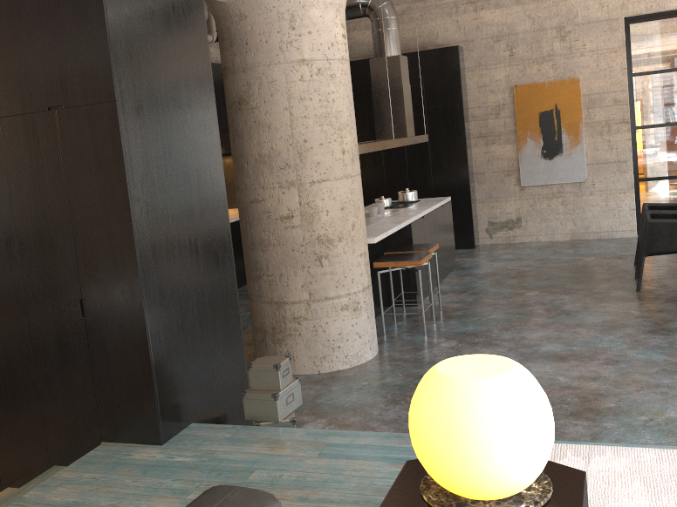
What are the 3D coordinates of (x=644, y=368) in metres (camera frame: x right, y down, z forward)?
(2.20, 0.82, 5.74)

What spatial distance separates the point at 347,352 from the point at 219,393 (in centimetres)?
209

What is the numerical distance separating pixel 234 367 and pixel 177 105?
1581mm

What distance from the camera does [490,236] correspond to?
12.0 metres

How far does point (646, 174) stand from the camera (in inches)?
448

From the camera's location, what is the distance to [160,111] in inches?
156

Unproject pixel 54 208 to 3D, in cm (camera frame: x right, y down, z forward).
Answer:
(-144, -23, 384)

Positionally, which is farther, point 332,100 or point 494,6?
point 494,6

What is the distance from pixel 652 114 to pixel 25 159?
9.67 metres

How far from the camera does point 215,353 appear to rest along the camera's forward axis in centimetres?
441

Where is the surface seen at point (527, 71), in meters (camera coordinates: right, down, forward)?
(2.77, -2.67, 11.43)

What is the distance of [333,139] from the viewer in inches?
243

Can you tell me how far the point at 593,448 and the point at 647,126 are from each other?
895 cm

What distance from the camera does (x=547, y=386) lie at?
5.55 meters

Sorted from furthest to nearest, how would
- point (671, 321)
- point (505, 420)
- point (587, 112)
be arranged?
point (587, 112) > point (671, 321) > point (505, 420)

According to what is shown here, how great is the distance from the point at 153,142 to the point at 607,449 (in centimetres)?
256

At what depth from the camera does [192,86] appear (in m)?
4.29

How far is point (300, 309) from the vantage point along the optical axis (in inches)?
246

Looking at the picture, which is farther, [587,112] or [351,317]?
[587,112]

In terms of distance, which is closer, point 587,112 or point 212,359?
point 212,359

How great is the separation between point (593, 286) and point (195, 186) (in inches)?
219

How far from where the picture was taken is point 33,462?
4.17 metres

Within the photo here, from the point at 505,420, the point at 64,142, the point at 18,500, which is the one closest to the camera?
the point at 505,420
